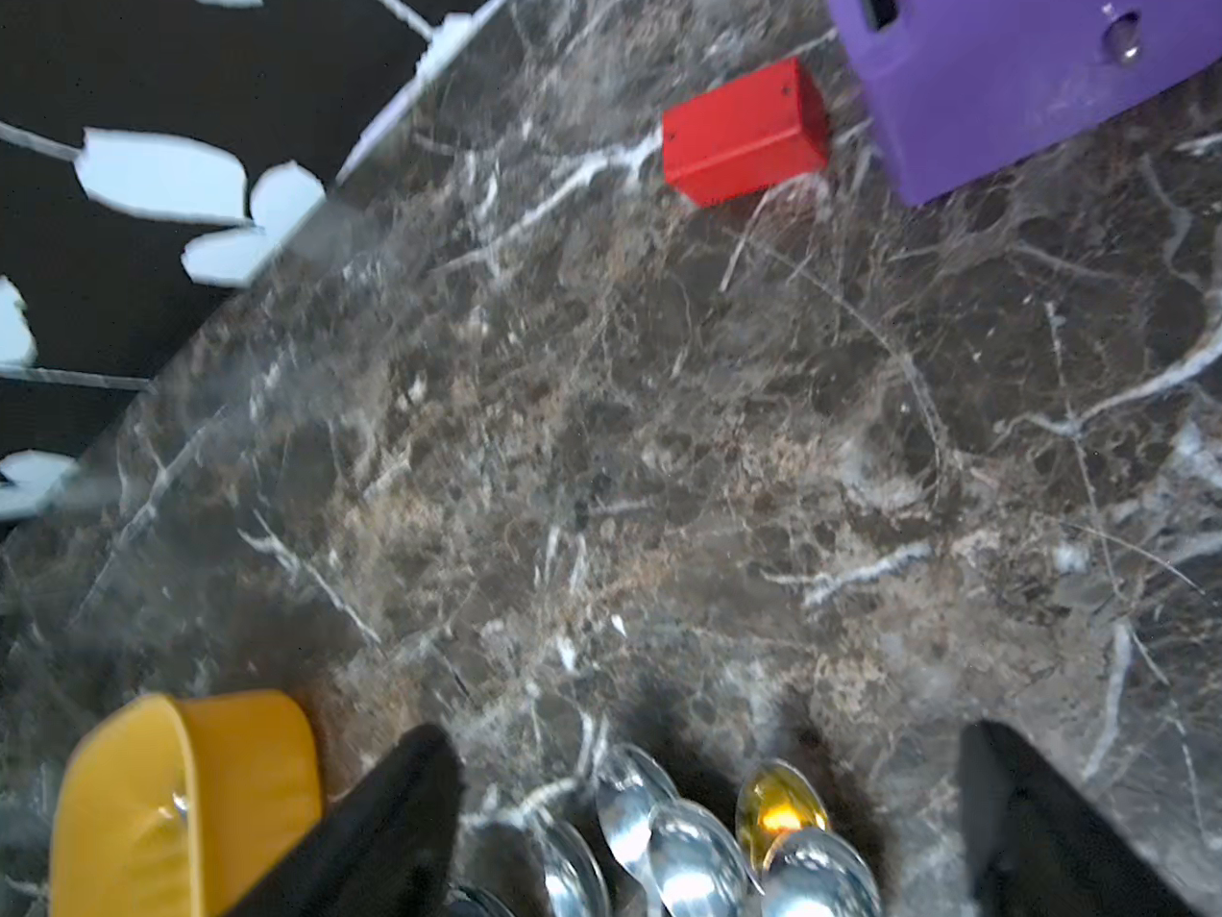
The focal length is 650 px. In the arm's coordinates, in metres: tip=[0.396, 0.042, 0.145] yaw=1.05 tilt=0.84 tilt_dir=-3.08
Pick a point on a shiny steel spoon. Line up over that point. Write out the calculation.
Shiny steel spoon: at (702, 878)
Going straight down, the gripper lands at: (929, 630)
Gap right in the picture ≈ -0.074 m
Gap up in the picture ≈ -0.078 m
Picture right, in the arm's axes = (cos(yaw), sin(yaw)) = (cos(1.05), sin(1.05)) = (0.498, 0.867)
Picture up, in the arm's axes = (-sin(yaw), cos(yaw)) = (-0.867, 0.498)
Move = gap right × picture right + gap up × picture up = -0.074 × (0.498, 0.867) + (-0.078) × (-0.867, 0.498) = (0.031, -0.103) m
Target = tip + move = (0.396, 0.042) + (0.031, -0.103) = (0.427, -0.061) m
Length of the move = √(0.031² + (-0.103)²) = 0.108 m
Lined up already (within 0.02 m)? 0.108 ≥ 0.02, so no
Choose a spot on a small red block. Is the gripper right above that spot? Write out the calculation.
Small red block: at (746, 136)
Going straight down, the gripper lands at: (929, 630)
Gap right in the picture ≈ -0.046 m
Gap up in the picture ≈ 0.159 m
Picture right, in the arm's axes = (cos(yaw), sin(yaw)) = (cos(1.05), sin(1.05)) = (0.498, 0.867)
Picture up, in the arm's axes = (-sin(yaw), cos(yaw)) = (-0.867, 0.498)
Move = gap right × picture right + gap up × picture up = -0.046 × (0.498, 0.867) + 0.159 × (-0.867, 0.498) = (-0.161, 0.039) m
Target = tip + move = (0.396, 0.042) + (-0.161, 0.039) = (0.235, 0.081) m
Length of the move = √((-0.161)² + 0.039²) = 0.166 m
Lined up (within 0.02 m)? 0.166 ≥ 0.02, so no
